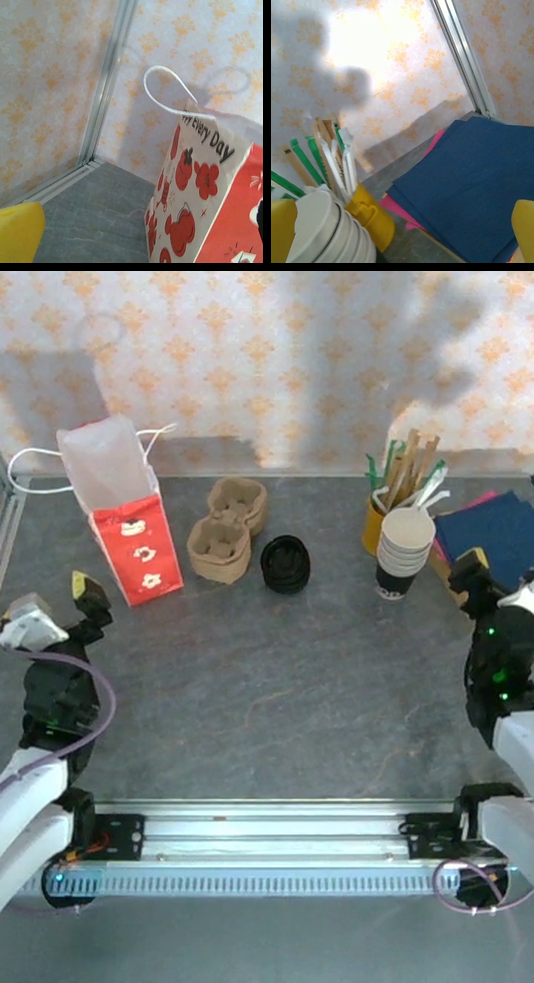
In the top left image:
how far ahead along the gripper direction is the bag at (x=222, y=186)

Something like 93 millimeters.

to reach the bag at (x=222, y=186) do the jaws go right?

Yes

